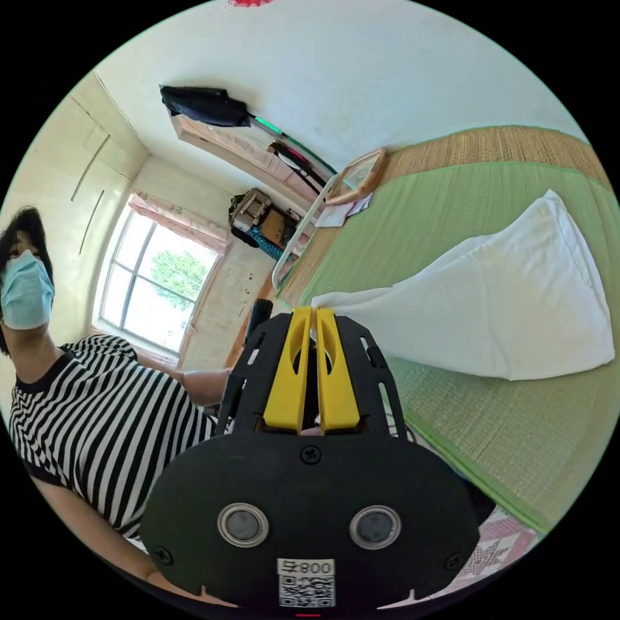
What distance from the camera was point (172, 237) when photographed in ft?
8.077

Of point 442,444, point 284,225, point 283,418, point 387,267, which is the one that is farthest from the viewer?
point 284,225

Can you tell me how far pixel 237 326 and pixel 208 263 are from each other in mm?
1297

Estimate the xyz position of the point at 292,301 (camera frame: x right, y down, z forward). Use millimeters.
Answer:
(-90, -45, 914)

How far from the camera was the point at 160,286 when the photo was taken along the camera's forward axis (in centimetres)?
266.6

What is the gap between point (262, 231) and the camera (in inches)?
92.25

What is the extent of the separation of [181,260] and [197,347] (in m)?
1.684

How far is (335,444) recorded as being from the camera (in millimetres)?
46

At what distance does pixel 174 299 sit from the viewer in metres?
2.847

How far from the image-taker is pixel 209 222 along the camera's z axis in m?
2.546

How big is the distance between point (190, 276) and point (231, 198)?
1.528 meters

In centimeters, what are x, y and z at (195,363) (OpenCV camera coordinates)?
(-238.0, 108.7, 326.9)

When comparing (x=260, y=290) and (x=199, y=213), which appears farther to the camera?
(x=260, y=290)

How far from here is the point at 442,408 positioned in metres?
0.235

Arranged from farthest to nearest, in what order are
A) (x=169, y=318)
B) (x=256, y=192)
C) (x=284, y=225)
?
1. (x=169, y=318)
2. (x=284, y=225)
3. (x=256, y=192)

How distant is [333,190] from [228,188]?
7.844 feet

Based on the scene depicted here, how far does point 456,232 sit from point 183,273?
3.584 metres

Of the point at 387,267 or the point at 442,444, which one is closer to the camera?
the point at 442,444

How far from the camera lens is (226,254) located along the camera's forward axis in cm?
286.8

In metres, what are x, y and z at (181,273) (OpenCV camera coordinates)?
(-2.270, -0.662, 2.747)

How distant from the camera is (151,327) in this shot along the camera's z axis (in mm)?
2802

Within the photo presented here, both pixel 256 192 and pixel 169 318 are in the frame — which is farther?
pixel 169 318

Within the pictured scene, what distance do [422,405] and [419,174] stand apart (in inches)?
29.67
